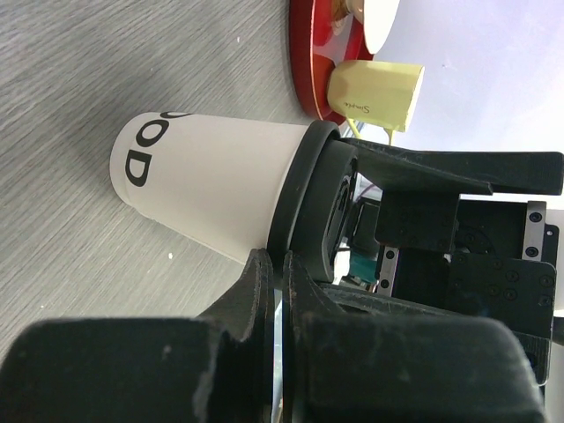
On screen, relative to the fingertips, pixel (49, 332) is lower.
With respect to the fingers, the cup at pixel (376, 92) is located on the right.
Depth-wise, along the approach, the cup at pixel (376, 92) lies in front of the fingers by 30 cm.
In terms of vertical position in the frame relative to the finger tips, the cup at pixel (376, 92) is further up.
